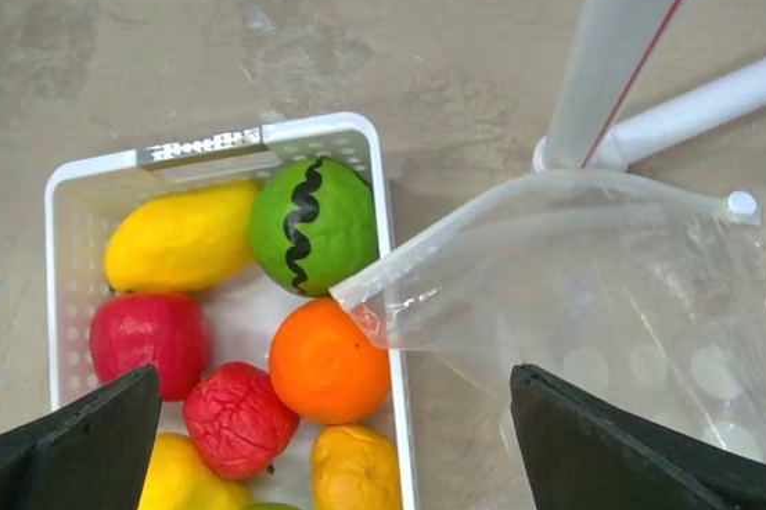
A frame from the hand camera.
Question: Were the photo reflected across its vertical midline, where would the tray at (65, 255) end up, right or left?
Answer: Right

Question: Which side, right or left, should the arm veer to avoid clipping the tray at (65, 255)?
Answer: Right

